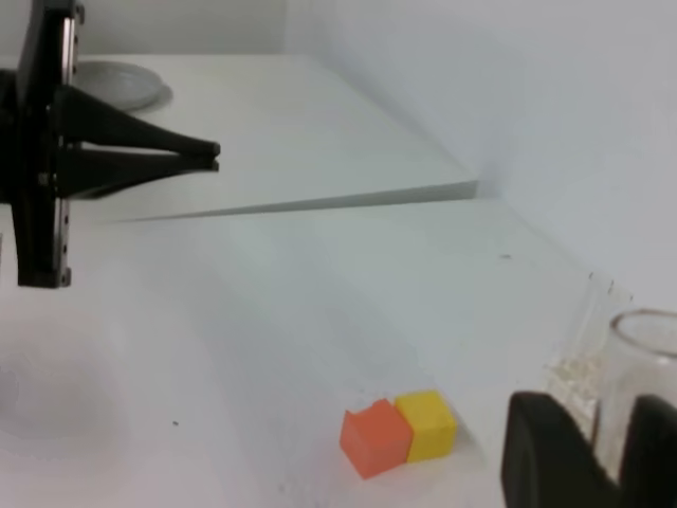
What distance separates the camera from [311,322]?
588 millimetres

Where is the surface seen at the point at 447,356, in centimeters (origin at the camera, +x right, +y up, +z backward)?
(10.7, -7.4, -57.2)

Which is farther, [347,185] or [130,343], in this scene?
[347,185]

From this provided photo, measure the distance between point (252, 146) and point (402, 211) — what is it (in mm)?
229

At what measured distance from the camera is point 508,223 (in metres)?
0.779

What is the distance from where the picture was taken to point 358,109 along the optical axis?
39.09 inches

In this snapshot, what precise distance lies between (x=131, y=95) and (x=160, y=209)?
31.0 cm

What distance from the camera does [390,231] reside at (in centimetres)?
72.5

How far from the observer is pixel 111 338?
21.55 inches

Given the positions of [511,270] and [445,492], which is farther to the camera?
[511,270]

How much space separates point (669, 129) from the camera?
0.628 m

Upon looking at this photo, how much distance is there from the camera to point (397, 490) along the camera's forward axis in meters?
0.455

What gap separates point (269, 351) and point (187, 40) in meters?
0.891

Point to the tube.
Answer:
[646,381]

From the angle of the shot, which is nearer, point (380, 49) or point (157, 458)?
point (157, 458)

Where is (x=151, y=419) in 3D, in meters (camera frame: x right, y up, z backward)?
(-0.131, -0.110, -0.484)

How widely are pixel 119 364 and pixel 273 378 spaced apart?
12.5 cm

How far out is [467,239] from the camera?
73.7 centimetres
